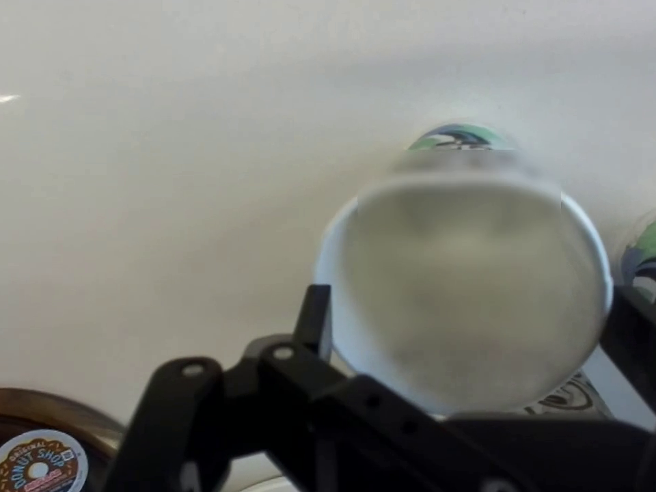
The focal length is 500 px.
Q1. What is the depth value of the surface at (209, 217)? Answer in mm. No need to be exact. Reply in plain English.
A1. 277 millimetres.

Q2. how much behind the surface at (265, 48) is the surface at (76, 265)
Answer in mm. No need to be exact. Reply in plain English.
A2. 67 millimetres farther.

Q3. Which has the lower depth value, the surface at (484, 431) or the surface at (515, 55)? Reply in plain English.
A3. The surface at (484, 431) sits closer.

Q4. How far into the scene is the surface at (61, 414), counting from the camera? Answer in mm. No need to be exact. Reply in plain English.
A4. Depth: 337 millimetres.

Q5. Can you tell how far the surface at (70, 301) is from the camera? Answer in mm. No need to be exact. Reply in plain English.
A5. I'd say 315 millimetres.

